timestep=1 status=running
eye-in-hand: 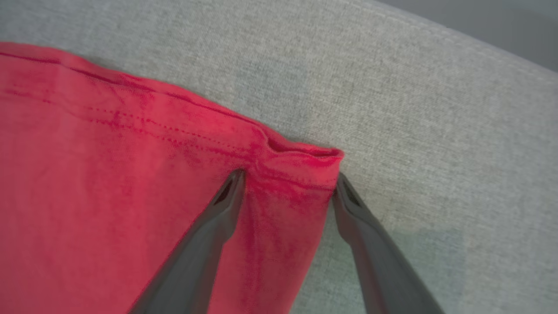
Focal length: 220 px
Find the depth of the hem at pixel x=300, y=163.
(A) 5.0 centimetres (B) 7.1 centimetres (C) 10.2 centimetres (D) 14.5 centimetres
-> C
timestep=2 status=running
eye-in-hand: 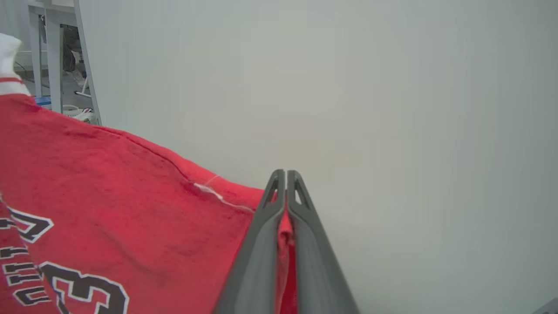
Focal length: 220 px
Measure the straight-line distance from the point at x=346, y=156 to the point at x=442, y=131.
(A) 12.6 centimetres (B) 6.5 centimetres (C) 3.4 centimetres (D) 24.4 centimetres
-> A
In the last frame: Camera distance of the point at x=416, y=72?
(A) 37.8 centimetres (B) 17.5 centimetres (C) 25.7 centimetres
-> C
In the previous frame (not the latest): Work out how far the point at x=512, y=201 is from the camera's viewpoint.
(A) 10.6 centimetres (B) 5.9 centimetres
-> A
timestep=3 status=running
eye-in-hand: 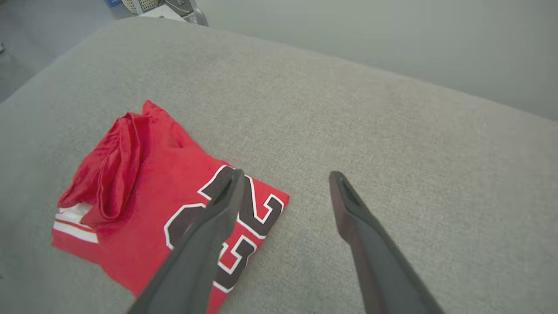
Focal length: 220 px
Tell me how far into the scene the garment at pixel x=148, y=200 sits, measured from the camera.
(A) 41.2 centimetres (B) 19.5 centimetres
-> B
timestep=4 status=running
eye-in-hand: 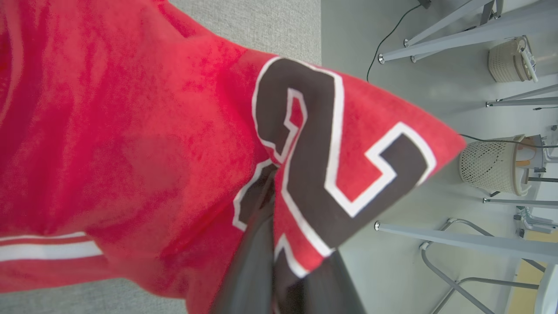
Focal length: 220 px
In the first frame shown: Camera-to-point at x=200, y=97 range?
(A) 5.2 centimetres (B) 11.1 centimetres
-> B
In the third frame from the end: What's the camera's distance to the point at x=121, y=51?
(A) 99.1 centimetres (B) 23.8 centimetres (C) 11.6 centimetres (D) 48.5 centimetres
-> D
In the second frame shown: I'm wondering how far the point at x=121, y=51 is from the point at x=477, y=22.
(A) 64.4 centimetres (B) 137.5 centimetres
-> A
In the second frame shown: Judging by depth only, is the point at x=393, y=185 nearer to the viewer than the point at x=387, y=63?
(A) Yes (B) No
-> B
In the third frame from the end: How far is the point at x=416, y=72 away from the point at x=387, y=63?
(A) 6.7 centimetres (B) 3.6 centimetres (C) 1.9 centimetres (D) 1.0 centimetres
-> B
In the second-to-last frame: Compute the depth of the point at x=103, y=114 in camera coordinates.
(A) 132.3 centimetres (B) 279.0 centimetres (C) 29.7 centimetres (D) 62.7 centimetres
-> C
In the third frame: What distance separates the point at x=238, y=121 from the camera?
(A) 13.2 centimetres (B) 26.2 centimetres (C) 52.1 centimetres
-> B
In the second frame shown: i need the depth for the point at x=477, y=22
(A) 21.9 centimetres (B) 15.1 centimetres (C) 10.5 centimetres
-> A
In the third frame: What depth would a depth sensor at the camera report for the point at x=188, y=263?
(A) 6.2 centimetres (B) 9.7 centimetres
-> A
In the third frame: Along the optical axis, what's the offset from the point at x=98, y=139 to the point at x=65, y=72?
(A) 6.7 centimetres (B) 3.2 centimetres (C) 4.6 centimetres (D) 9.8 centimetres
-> D
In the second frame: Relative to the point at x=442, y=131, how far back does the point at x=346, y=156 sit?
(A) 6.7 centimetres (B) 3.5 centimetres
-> A
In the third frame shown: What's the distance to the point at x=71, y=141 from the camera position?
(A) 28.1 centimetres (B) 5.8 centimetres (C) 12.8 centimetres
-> A
